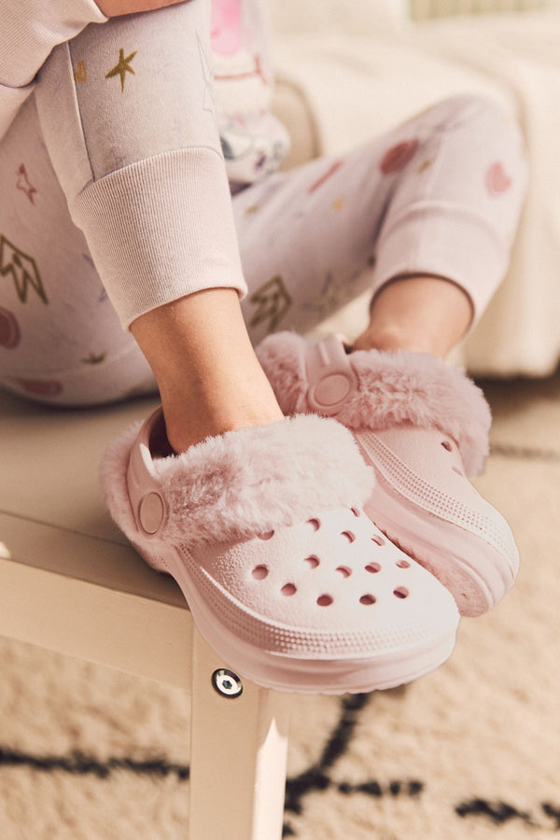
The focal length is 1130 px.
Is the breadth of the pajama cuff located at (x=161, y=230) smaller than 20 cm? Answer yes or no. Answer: yes
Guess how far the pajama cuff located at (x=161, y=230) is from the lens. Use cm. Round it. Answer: 53 cm
